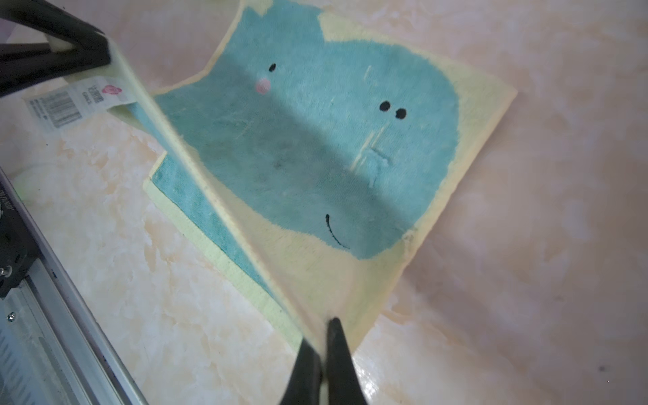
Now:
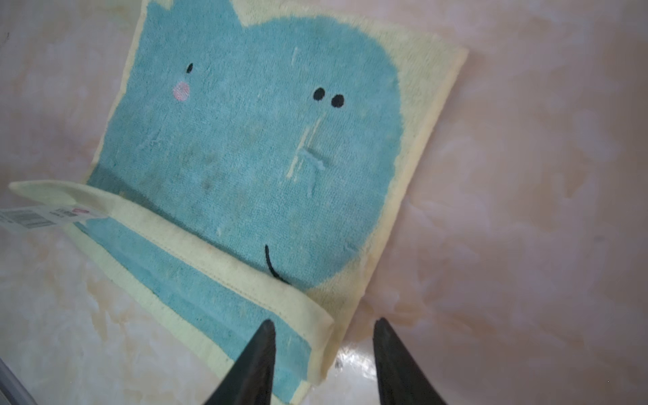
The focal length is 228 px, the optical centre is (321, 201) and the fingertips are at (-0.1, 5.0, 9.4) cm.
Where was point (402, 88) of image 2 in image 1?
[461, 111]
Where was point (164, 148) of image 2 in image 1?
[241, 128]
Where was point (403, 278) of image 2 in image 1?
[404, 287]
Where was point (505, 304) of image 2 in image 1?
[477, 327]
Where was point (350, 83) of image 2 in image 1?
[414, 101]
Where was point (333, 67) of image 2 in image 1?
[400, 86]
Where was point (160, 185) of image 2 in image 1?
[229, 151]
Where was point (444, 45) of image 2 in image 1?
[499, 83]
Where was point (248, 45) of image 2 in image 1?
[327, 57]
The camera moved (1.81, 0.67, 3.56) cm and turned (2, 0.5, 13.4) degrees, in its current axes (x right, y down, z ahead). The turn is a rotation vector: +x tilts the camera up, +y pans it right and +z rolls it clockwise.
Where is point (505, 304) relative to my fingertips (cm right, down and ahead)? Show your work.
Same point in image 1: (477, 327)
Lens distortion: small, but non-square pixels can throw off triangulation
Estimated depth ~ 11.5 cm
Right of the camera ~ 9.3 cm
Down from the camera ~ 4.9 cm
Offset = (right, down, depth) - fingertips = (9.3, 4.9, 11.5) - (-0.1, 5.0, 9.4) = (9.4, -0.1, 2.1) cm
Between the fingers? no
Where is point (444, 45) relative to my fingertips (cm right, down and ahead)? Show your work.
Same point in image 1: (499, 83)
Lens distortion: small, but non-square pixels can throw off triangulation
Estimated depth ~ 12.8 cm
Right of the camera ~ 6.9 cm
Down from the camera ~ -8.2 cm
Offset = (right, down, depth) - fingertips = (6.9, -8.2, 12.8) - (-0.1, 5.0, 9.4) = (7.0, -13.2, 3.4) cm
Between the fingers? no
